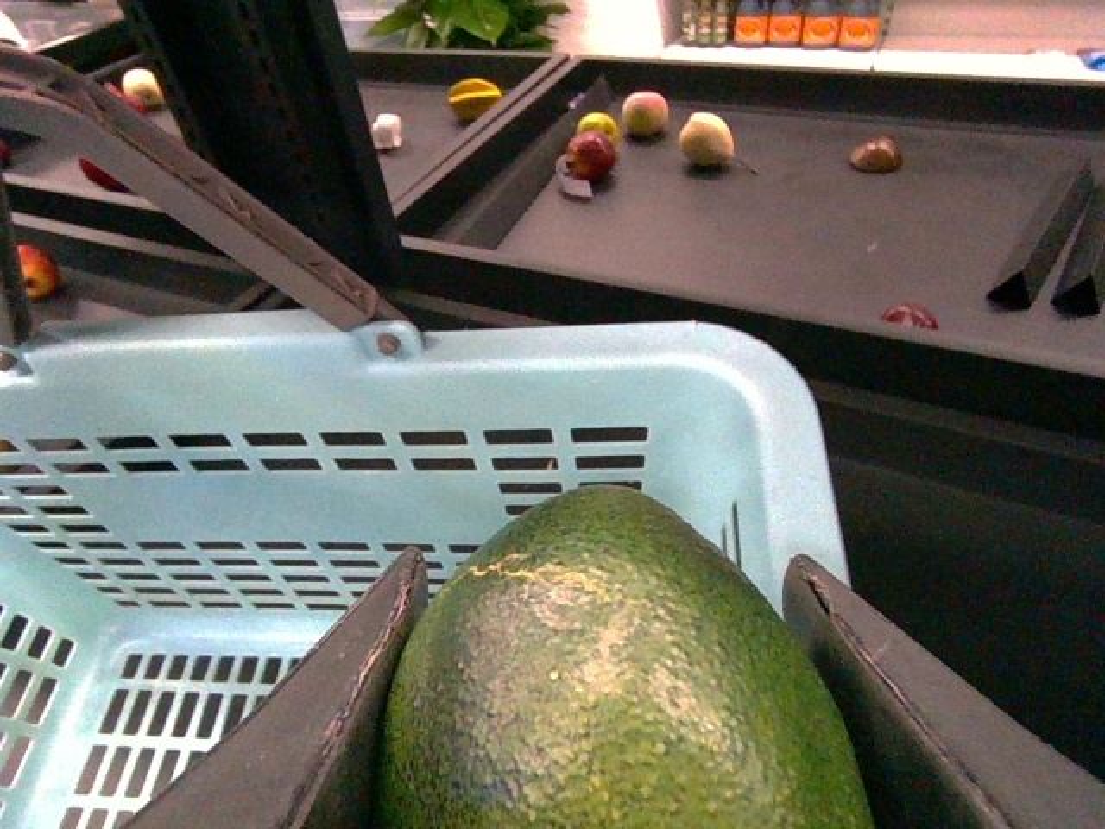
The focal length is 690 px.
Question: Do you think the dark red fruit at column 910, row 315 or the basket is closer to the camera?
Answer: Of the dark red fruit at column 910, row 315 and the basket, the one in front from the camera's view is the basket.

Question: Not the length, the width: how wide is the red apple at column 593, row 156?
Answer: To fit around the red apple at column 593, row 156, the fingers should spread 3.2 inches.

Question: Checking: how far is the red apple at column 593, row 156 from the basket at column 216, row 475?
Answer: The segment joining the red apple at column 593, row 156 and the basket at column 216, row 475 has a length of 37.2 inches.

